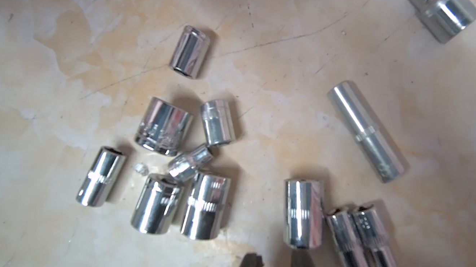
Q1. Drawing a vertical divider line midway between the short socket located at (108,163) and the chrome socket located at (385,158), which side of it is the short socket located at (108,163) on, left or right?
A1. Left.

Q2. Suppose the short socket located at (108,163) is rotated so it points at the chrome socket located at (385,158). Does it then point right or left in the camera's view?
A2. Right.

